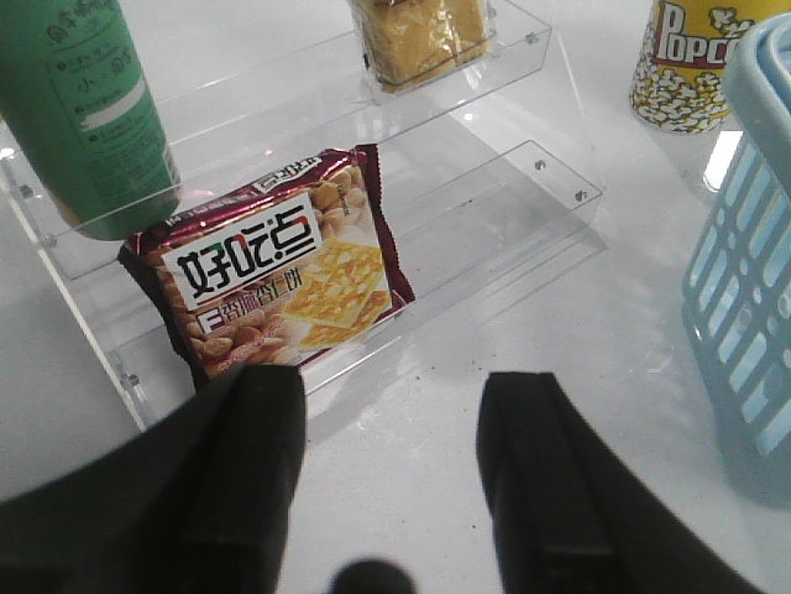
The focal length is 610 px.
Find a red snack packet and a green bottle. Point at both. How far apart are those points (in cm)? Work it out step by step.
Red snack packet: at (276, 271), depth ~ 32.5 cm
Green bottle: at (78, 108), depth ~ 26.5 cm
Gap in the image plane ~ 10.1 cm
Depth gap = 32.5 - 26.5 = 6.0 cm
Straight-line distance = sqrt(gap in the image plane**2 + depth gap**2) = sqrt(10.1**2 + 6.0**2) = 11.7 cm
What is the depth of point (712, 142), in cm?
52.9
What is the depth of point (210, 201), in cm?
31.8
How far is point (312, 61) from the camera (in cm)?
60.8
